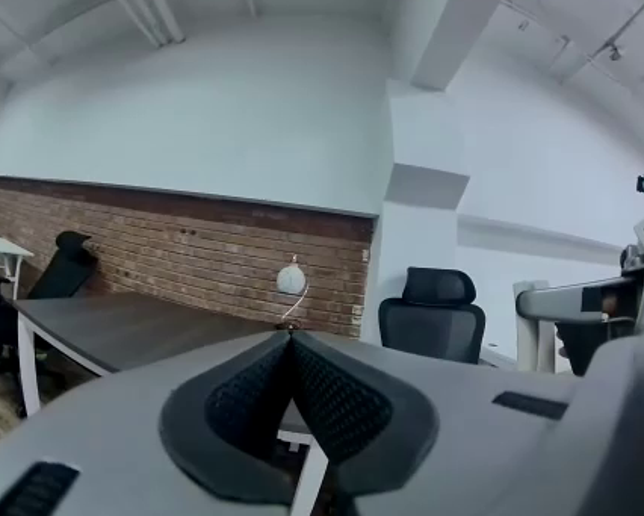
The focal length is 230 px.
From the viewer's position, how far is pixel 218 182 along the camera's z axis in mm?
1145

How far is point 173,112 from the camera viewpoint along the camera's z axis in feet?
3.763

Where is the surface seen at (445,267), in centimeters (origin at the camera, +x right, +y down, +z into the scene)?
(62.3, 5.7, 111.5)

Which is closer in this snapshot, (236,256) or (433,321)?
(433,321)

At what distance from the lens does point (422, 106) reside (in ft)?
3.243

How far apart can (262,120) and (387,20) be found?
136.8 centimetres

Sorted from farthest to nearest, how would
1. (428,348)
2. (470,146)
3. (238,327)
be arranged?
1. (470,146)
2. (238,327)
3. (428,348)

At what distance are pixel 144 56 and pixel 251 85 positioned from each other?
125.1cm

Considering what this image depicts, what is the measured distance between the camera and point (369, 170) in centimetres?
118.4

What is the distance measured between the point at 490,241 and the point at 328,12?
208.0cm

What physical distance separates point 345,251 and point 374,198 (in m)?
0.335

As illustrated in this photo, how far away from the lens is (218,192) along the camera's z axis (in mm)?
1145

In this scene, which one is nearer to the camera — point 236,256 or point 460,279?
point 460,279

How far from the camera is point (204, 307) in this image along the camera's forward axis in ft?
4.125

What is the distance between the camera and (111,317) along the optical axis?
2.366 feet

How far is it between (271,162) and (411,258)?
895 mm

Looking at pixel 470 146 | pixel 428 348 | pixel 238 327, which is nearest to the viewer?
pixel 428 348

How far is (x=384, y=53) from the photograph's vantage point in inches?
48.19

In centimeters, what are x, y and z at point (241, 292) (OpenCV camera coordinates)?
(-46.1, 20.9, 127.0)

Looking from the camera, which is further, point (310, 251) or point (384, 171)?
point (310, 251)

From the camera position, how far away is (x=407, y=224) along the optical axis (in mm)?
1121

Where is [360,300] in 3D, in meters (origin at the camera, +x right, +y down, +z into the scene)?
(0.217, 0.239, 1.297)

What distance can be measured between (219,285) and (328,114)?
3.969ft
